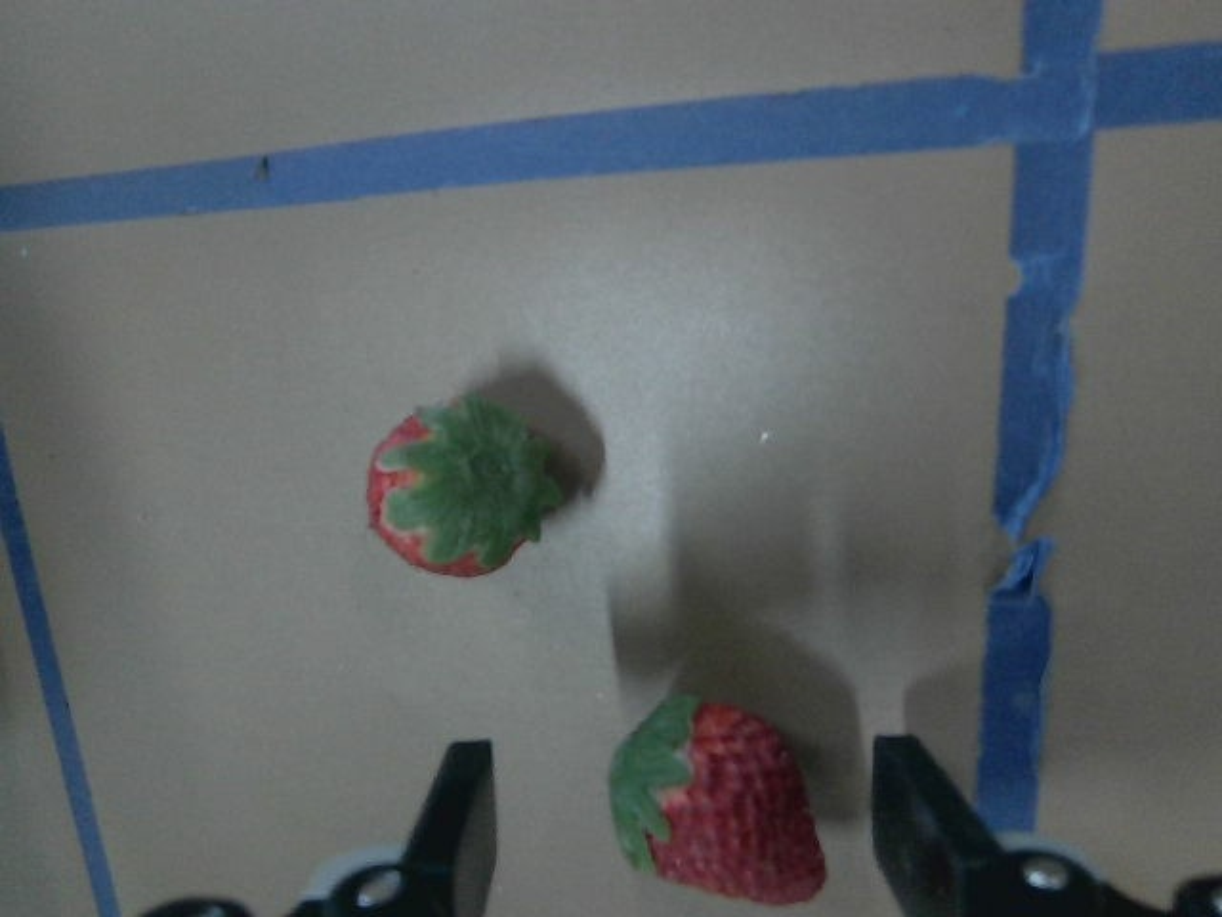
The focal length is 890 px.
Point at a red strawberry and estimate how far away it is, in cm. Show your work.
Position in the image: (711, 807)
Opposite edges: (611, 771), (813, 822)
Size in pixels = √((813 − 611)² + (822 − 771)²) = 208 px
Real size ≈ 3.7 cm
Depth = focal length × real size / size in pixels = 890 × 3.7 / 208 = 15.8 cm
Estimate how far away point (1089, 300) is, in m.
0.126
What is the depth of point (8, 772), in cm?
26.0
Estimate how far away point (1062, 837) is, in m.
0.147
